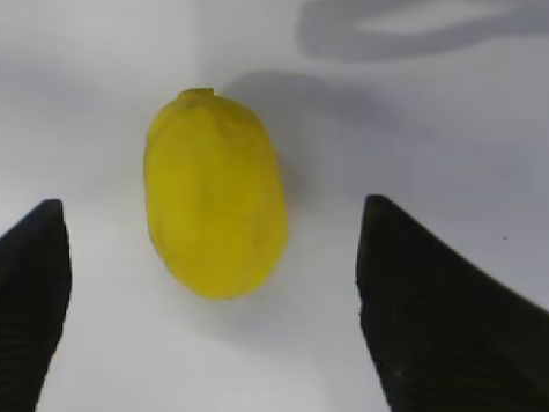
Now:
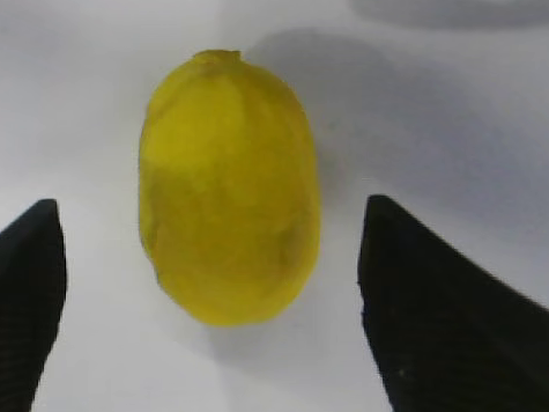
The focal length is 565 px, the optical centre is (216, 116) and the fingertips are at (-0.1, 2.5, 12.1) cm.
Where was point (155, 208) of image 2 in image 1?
[159, 211]
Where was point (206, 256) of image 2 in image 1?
[199, 242]
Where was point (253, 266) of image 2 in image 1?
[235, 247]
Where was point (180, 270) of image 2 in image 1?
[182, 255]
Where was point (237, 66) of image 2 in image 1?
[211, 99]
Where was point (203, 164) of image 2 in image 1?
[191, 172]
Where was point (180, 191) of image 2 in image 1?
[176, 195]
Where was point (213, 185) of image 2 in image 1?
[200, 188]
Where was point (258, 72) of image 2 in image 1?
[227, 102]
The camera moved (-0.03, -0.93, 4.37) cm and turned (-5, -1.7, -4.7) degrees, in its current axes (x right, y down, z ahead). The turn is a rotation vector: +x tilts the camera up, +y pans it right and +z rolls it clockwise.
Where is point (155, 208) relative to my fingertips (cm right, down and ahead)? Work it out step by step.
Match in image 1: (159, 211)
Lens distortion: small
Corrected for the turn = (159, 211) rotated by (5, 1.7, 4.7) degrees = (171, 157)
Shift in y = 157 − 208 = -51 px
Pixels from centre = 157 − 116 = 41 px
Depth = (focal length × move down − pixels from centre × move ahead) / shift = (565 × (-0.93) − 41 × 4.37) / (-51) = (-525.45 − 179.17) / (-51) = -704.62 / (-51) = 13.8 cm
Right of the camera = (x − centre x) × depth / focal length = (155 − 216) × 13.8 / 565 = -1.5 cm
Down from the camera = (y − centre y) × depth / focal length = (208 − 116) × 13.8 / 565 = 2.2 cm
Offset = (right, down, depth) − fingertips = (-1.5, 2.2, 13.8) − (-0.1, 2.5, 12.1) = (-1.4, -0.3, 1.7) cm
Between the fingers? no
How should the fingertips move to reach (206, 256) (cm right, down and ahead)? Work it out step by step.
Match in image 1: (199, 242)
Lens distortion: small
Corrected for the turn = (199, 242) rotated by (5, 1.7, 4.7) degrees = (208, 190)
Shift in y = 190 − 256 = -66 px
Pixels from centre = 190 − 116 = 74 px
Depth = (focal length × move down − pixels from centre × move ahead) / shift = (565 × (-0.93) − 74 × 4.37) / (-66) = (-525.45 − 323.38) / (-66) = -848.83 / (-66) = 12.9 cm
Right of the camera = (x − centre x) × depth / focal length = (206 − 216) × 12.9 / 565 = -0.2 cm
Down from the camera = (y − centre y) × depth / focal length = (256 − 116) × 12.9 / 565 = 3.2 cm
Offset = (right, down, depth) − fingertips = (-0.2, 3.2, 12.9) − (-0.1, 2.5, 12.1) = (-0.1, 0.7, 0.8) cm
Between the fingers? yes
